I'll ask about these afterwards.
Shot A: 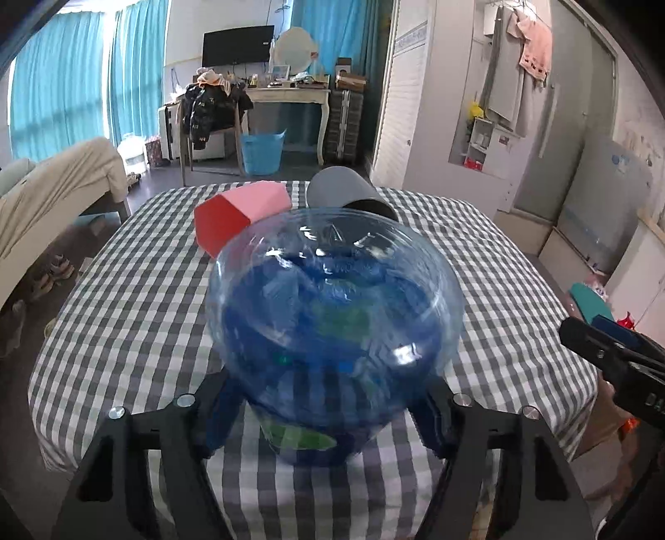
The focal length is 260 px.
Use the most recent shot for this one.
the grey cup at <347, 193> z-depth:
20.2 cm
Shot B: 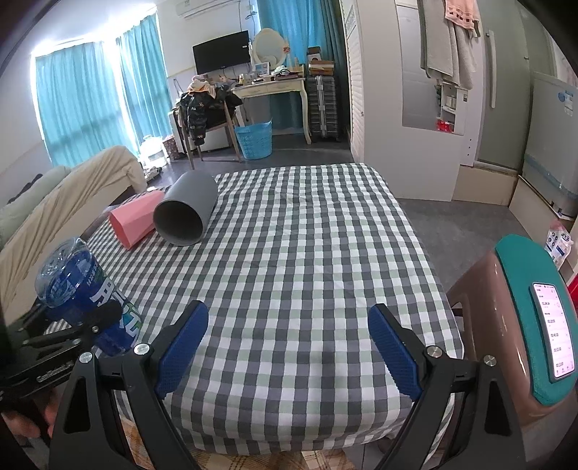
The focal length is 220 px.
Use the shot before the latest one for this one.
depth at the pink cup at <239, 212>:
18.6 cm
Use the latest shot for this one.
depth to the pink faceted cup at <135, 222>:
26.5 cm
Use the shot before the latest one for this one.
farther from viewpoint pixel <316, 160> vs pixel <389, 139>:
pixel <316, 160>
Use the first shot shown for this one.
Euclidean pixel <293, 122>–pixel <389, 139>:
124.8 cm
